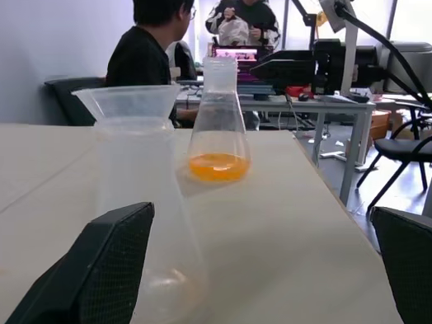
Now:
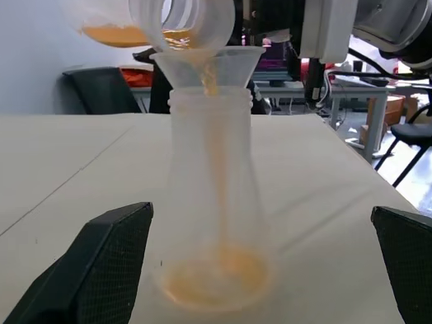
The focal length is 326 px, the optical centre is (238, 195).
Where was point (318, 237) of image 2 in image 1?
[286, 262]
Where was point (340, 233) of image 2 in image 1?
[308, 258]
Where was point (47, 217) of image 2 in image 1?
[11, 237]
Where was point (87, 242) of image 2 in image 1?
on the gripper
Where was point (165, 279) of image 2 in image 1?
hidden
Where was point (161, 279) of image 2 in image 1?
hidden
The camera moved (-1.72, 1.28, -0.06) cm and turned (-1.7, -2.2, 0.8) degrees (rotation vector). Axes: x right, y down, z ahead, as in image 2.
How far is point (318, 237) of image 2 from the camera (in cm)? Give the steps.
In image 1: (286, 262)
Lens distortion: small
Without the rotation = (286, 262) rotated by (1.7, 2.2, -0.8) degrees = (299, 252)
Disparity in x = 299 − 318 = -19 px
Pixels from centre = 299 − 238 = 61 px
Depth = (focal length × move right − pixels from centre × move ahead) ÷ disparity = (326 × (-1.72) − 61 × (-0.06)) ÷ (-19) = (-560.72 − (-3.66)) ÷ (-19) = -557.06 ÷ (-19) = 29.3 cm
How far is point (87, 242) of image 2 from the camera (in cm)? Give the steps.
In image 1: it moves with the camera, so can't triangulate
Estimated depth ≈ 6.8 cm
